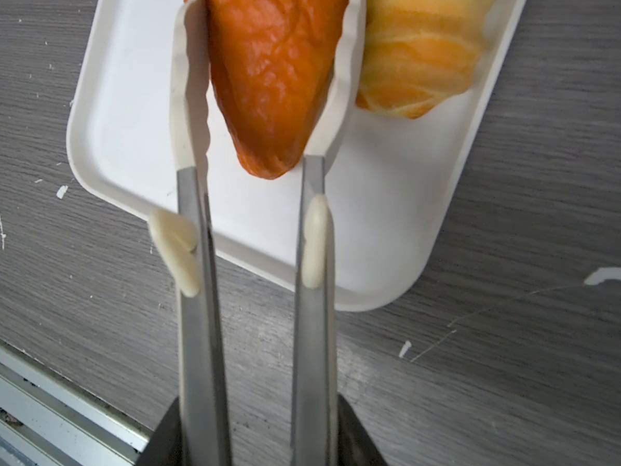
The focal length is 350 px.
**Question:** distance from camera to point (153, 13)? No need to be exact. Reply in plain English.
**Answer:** Point (153, 13) has a depth from the camera of 20 centimeters.

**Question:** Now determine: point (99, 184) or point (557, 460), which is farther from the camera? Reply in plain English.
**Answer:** Between point (99, 184) and point (557, 460), the more distant from the lens is point (99, 184).

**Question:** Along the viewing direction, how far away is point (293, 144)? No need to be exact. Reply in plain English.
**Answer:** From where the picture was taken, point (293, 144) is about 13 centimeters away.

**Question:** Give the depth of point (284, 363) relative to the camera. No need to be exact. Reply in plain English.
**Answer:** Point (284, 363) appears at a camera distance of 19 centimeters.

